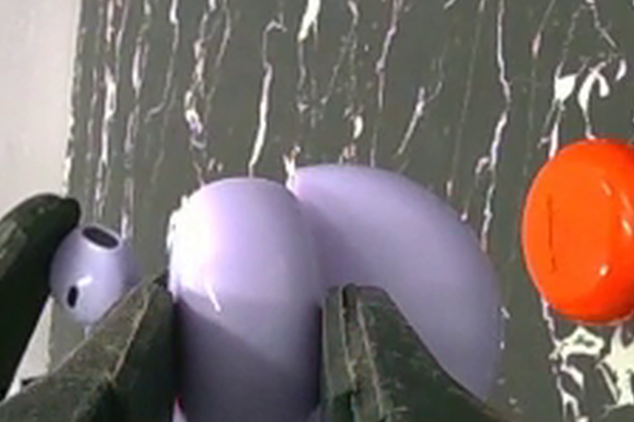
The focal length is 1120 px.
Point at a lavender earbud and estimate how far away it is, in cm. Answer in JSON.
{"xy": [94, 273], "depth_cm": 17.6}
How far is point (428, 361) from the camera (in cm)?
11.1
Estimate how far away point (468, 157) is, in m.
0.372
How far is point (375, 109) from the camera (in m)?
0.430
